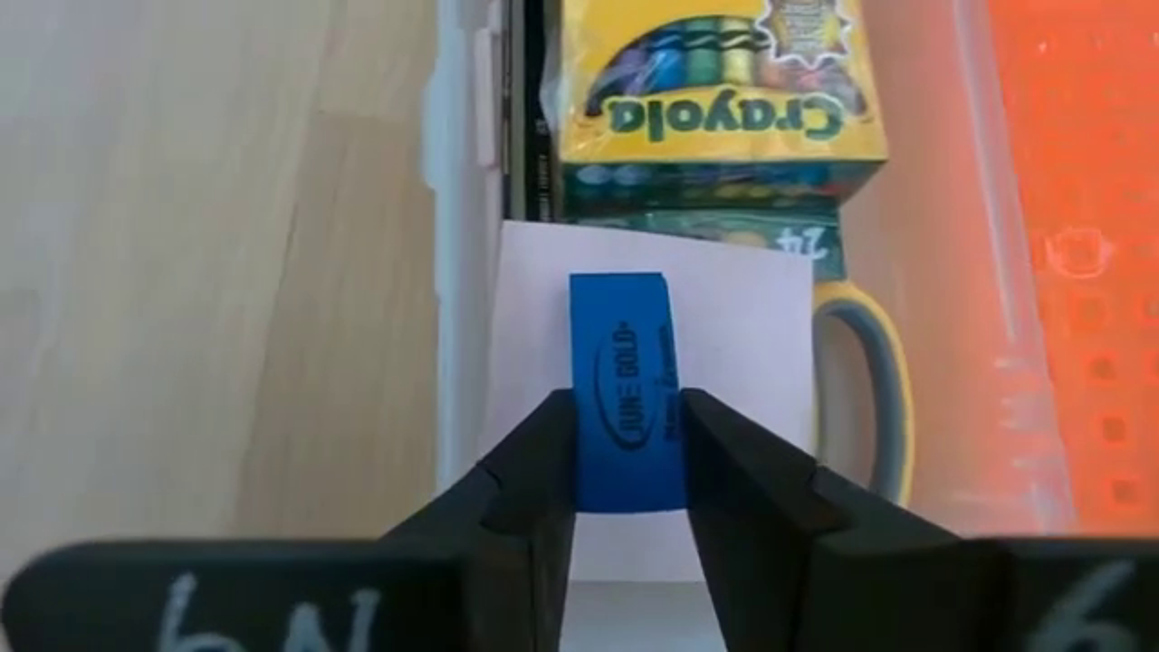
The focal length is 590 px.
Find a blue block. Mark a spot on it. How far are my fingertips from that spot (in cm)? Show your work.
Where the fingertips would meet: pixel (633, 425), depth ≈ 10.9 cm
Blue block: pixel (627, 415), depth ≈ 10.2 cm
Forward = object depth − fingertip depth = 10.2 − 10.9 = -0.7 cm
Right of the fingertips ≈ -0.2 cm
Down from the fingertips ≈ -0.3 cm
Total distance = √(forward² + right² + down²) = √((-0.7)² + (-0.2)² + (-0.3)²) = 0.8 cm
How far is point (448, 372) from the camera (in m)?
0.13
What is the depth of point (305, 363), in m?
0.14
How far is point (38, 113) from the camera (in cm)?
14.6
